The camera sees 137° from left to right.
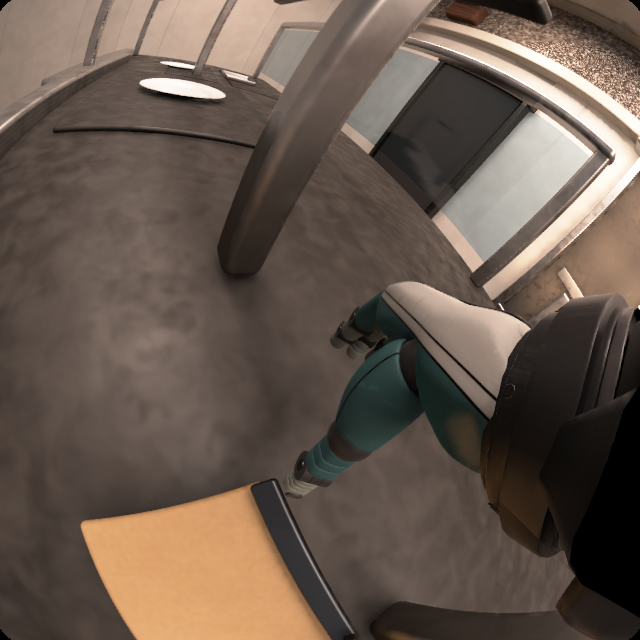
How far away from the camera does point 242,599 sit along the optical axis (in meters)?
0.102

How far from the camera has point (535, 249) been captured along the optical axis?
4.814ft

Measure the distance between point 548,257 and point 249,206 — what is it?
6.475ft

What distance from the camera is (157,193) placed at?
0.992 ft

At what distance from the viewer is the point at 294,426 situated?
229mm

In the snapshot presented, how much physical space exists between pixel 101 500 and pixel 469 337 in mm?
234

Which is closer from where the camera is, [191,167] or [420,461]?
[420,461]

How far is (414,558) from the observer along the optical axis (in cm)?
19.1

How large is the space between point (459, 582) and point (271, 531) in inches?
11.04

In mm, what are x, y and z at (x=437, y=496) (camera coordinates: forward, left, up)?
(252, -141, -212)

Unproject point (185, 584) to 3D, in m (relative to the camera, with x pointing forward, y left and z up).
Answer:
(0.093, 0.084, -0.166)

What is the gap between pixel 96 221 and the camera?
227 millimetres

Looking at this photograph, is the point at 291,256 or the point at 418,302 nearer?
the point at 418,302

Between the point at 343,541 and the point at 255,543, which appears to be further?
the point at 343,541

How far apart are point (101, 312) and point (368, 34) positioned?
30.8cm

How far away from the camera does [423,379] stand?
72 millimetres

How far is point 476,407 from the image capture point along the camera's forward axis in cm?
5.2

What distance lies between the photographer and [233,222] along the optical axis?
0.241 meters

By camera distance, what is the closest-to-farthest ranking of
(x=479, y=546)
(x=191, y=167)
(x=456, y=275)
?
(x=479, y=546), (x=191, y=167), (x=456, y=275)

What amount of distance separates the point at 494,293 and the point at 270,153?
6.969ft

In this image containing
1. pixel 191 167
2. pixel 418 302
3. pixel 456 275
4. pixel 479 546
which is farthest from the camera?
pixel 456 275

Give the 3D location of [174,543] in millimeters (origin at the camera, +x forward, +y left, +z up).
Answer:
(109, 91, -140)

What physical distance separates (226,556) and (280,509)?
0.173 feet
